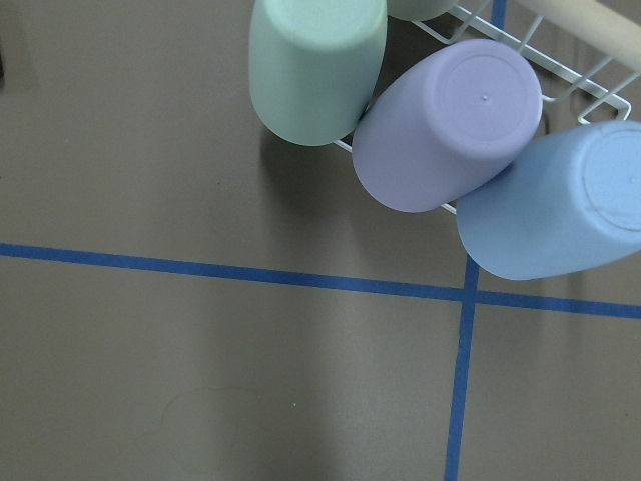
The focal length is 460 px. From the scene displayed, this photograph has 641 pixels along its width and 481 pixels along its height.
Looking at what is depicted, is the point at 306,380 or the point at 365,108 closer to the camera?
the point at 365,108

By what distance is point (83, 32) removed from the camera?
0.365 metres

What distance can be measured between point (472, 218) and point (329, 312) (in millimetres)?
137

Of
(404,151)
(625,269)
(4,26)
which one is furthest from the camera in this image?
(4,26)

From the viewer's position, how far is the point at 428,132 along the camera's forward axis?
0.647 feet

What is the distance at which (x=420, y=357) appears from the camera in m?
0.354

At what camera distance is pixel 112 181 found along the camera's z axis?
365 mm

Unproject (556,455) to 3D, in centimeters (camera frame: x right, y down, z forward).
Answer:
(17.9, 16.4, 34.9)

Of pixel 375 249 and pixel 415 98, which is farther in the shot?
pixel 375 249

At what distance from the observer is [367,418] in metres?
0.357

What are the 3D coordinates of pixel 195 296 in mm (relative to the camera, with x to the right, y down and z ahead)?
(-98, 45, 362)

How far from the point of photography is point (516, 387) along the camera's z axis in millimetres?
350

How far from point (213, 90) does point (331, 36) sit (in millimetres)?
187

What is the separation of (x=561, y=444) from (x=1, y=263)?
1.512 ft

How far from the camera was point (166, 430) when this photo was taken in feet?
1.199

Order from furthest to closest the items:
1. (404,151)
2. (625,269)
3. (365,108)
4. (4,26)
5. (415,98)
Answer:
(4,26), (625,269), (365,108), (404,151), (415,98)

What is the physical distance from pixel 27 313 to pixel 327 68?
12.52 inches

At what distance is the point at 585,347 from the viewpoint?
0.347 meters

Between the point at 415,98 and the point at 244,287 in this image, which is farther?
the point at 244,287

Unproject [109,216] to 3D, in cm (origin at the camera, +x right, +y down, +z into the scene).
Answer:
(-16.7, -1.7, 36.6)

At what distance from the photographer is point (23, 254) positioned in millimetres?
370

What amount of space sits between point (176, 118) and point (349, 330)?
0.697 ft

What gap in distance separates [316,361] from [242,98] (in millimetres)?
212
